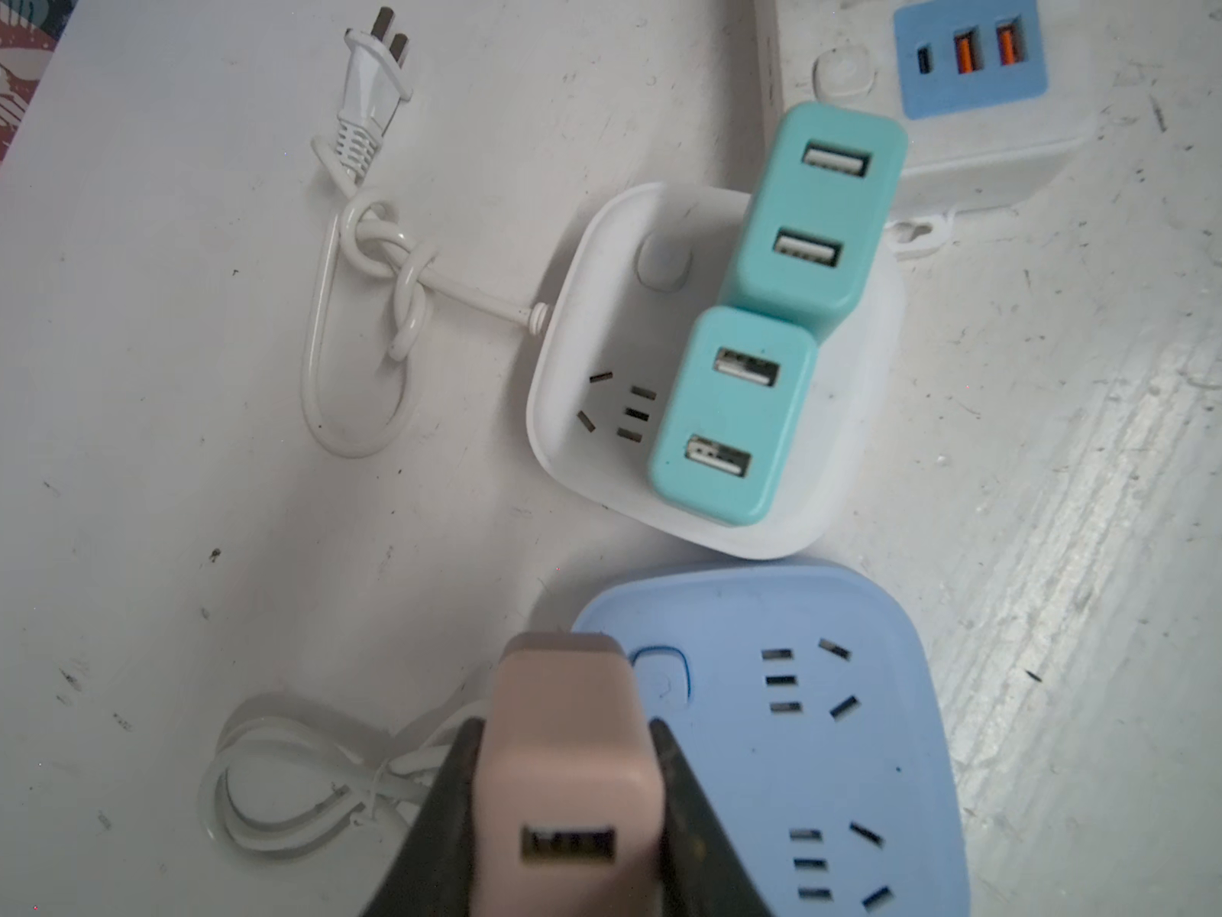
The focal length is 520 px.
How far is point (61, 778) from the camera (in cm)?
23.7
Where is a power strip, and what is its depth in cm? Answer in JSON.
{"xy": [986, 154], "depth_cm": 13.9}
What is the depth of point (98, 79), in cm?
28.5
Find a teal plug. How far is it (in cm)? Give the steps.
Position in the image: (833, 170)
Edges: (754, 196), (879, 239)
Size in the image = sqrt((879 - 754)**2 + (239 - 196)**2) = 132 px
Actual size ~ 2.5 cm
Distance from the camera = focal length * actual size / size in the image = 520 * 2.5 / 132 = 9.8 cm
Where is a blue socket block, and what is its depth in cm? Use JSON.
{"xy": [971, 46], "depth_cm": 14.5}
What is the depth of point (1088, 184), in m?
0.157
